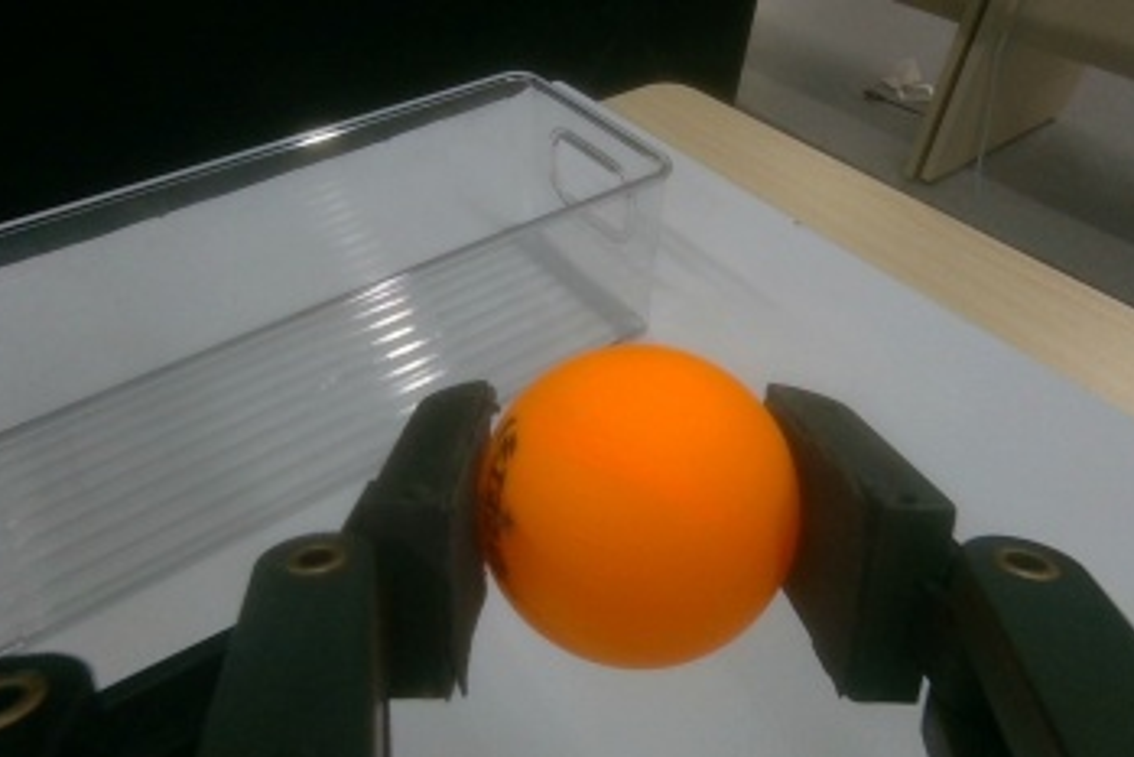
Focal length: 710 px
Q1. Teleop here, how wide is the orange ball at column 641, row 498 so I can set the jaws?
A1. About 3.6 cm.

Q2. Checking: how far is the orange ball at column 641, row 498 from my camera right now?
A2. About 7.4 cm.

